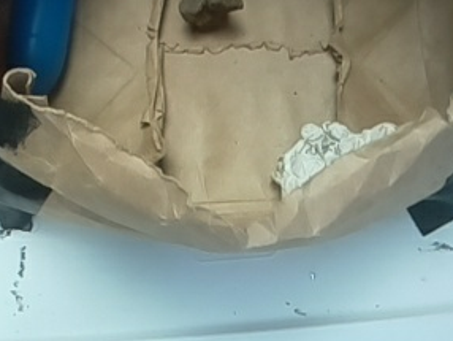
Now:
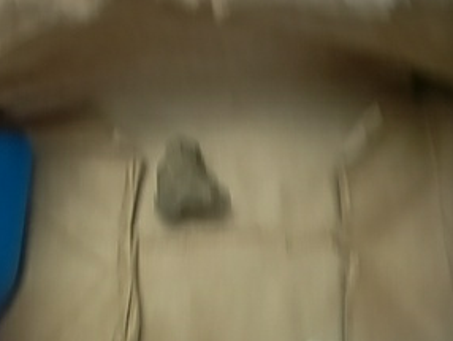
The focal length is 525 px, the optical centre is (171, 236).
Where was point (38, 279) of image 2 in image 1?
[78, 78]
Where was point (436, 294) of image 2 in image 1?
[415, 93]
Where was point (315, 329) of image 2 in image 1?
[313, 119]
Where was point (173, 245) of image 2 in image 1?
[193, 51]
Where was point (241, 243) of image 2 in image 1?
[251, 52]
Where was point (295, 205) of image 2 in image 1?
[296, 22]
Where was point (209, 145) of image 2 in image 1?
out of view
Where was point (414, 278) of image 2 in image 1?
[396, 80]
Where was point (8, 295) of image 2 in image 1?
[52, 87]
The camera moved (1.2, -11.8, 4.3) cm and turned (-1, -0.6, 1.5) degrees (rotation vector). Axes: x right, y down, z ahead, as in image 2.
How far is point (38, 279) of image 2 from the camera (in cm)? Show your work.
Match in image 1: (78, 78)
Lens distortion: small
Corrected for the turn = (78, 78) rotated by (1, 0.6, -1.5) degrees = (79, 71)
Shift in y = 71 - 279 = -208 px
Pixels from centre = 71 - 236 = -165 px
Depth = (focal length * move down - pixels from centre * move ahead) / shift = (525 * (-11.8) - (-165) * 4.3) / (-208) = (-6195 - (-709.5)) / (-208) = -5485.5 / (-208) = 26.4 cm
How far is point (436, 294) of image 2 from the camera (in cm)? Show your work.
Match in image 1: (415, 93)
Lens distortion: too large to triangulate
Depth ≈ 24.7 cm
